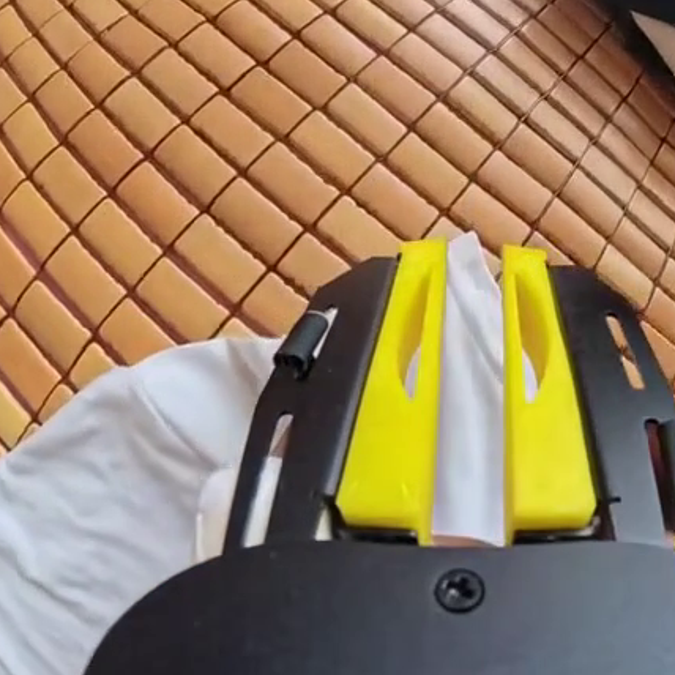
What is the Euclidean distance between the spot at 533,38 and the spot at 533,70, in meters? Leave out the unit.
0.027
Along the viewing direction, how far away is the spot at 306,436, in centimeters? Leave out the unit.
7.9
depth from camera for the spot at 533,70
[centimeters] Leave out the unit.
21.0
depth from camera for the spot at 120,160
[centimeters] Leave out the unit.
19.6
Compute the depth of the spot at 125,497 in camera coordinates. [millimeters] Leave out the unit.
183
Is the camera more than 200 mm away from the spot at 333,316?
no
